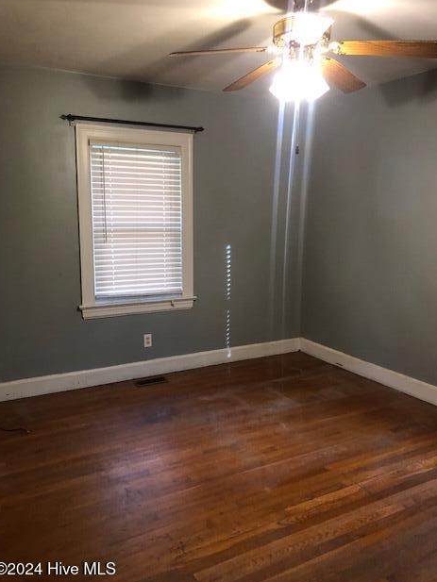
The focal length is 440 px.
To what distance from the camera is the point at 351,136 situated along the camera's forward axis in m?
3.84

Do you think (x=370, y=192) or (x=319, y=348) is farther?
(x=319, y=348)

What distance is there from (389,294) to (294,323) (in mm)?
1171

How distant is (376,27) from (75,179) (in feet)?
7.33

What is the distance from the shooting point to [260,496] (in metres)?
2.23

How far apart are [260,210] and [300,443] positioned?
2.24 m

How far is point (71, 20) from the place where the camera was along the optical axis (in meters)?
2.37

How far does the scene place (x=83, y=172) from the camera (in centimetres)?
335

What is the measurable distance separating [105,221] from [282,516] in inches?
97.4

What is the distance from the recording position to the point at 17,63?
120 inches

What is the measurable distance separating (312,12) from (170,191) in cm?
180

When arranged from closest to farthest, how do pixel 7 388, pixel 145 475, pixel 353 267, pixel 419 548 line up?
pixel 419 548 → pixel 145 475 → pixel 7 388 → pixel 353 267

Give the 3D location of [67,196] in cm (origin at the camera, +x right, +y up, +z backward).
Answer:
(-115, 72, -334)

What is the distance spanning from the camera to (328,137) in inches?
160

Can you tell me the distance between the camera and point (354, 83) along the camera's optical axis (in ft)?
8.09

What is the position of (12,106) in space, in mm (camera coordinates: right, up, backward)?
(-1447, 1301, -3099)

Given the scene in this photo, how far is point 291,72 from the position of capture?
2174 mm

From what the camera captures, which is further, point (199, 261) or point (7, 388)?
point (199, 261)

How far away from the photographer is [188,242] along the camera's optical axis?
385 centimetres

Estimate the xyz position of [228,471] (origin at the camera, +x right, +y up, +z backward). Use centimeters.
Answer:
(6, -100, -245)

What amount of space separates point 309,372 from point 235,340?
75cm

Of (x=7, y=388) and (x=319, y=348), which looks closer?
(x=7, y=388)

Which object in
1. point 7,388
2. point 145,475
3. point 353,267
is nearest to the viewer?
point 145,475
